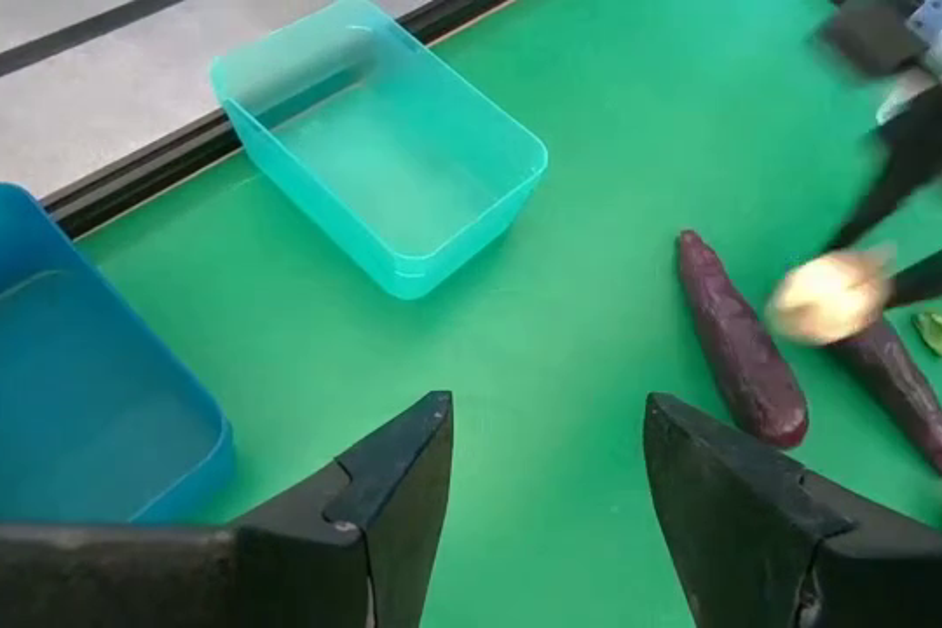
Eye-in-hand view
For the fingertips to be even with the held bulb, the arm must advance 16.2 centimeters.
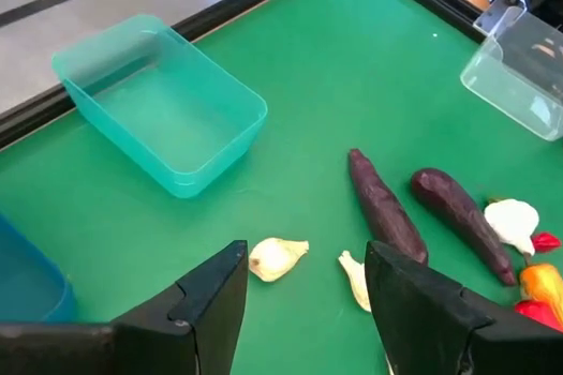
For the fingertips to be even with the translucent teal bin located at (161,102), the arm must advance 31.4 centimeters.
